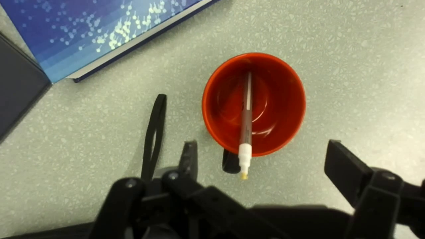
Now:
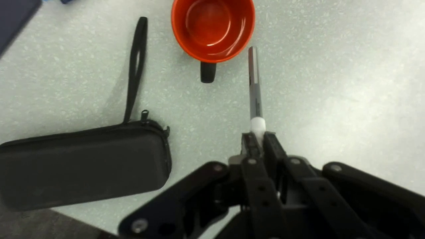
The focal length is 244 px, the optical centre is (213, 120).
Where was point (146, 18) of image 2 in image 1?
[165, 95]
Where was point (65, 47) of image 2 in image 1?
[74, 128]
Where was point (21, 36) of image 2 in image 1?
[27, 117]
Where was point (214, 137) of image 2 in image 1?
hidden
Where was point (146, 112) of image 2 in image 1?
hidden
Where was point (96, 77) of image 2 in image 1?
[105, 160]
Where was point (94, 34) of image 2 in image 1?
[107, 113]
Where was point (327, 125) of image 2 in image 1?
hidden
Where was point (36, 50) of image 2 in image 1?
[42, 132]
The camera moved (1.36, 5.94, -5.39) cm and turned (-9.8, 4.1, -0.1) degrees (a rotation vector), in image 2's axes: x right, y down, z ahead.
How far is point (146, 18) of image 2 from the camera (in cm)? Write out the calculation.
Match in image 1: (165, 95)
Lens distortion: small
Without the rotation = (165, 95) rotated by (9.8, -4.1, 0.1) degrees = (145, 51)
Shift in y = 51 - 18 = 33 px
Pixels from centre = 51 - 120 = -69 px
Depth = (focal length × move down - pixels from centre × move ahead) / shift = (244 × 5.94 - (-69) × (-5.39)) / 33 = (1449.36 - 371.91) / 33 = 1077.45 / 33 = 32.6 cm
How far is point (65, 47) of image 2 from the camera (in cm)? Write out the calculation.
Match in image 1: (74, 128)
Lens distortion: small
Without the rotation = (74, 128) rotated by (9.8, -4.1, 0.1) degrees = (48, 85)
Shift in y = 85 - 47 = 38 px
Pixels from centre = 85 - 120 = -35 px
Depth = (focal length × move down - pixels from centre × move ahead) / shift = (244 × 5.94 - (-35) × (-5.39)) / 38 = (1449.36 - 188.65) / 38 = 1260.71 / 38 = 33.2 cm
